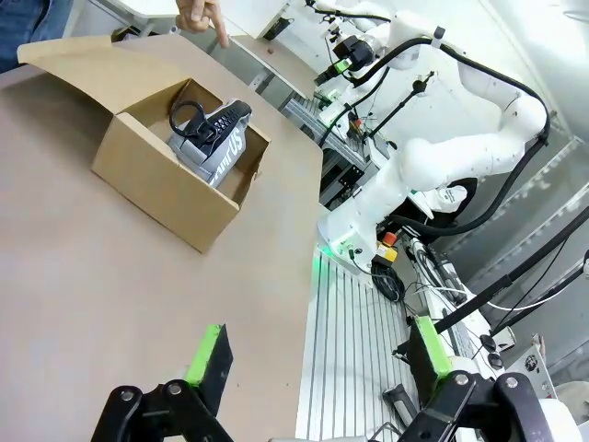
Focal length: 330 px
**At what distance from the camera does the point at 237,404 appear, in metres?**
0.307 m

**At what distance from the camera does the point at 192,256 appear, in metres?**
0.397 m

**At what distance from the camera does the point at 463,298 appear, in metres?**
1.136 m

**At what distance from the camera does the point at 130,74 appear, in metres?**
0.393 m

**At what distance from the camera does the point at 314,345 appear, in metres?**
0.658 m

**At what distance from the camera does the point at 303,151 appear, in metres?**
0.886 m

